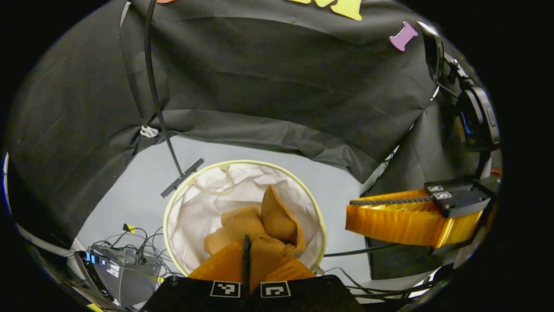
depth reading for the spot at pixel (341, 161): 103.0 centimetres
depth of the spot at pixel (262, 140): 96.1 centimetres
farther of the spot at pixel (211, 139) and the spot at pixel (371, 95): the spot at pixel (211, 139)
the spot at pixel (322, 177) camera depth: 102.1 centimetres
depth to the spot at pixel (292, 284): 6.3 centimetres
distance from the spot at pixel (371, 95) to the spot at pixel (322, 177): 62.3 centimetres
camera range to the spot at pixel (262, 287): 6.0 centimetres
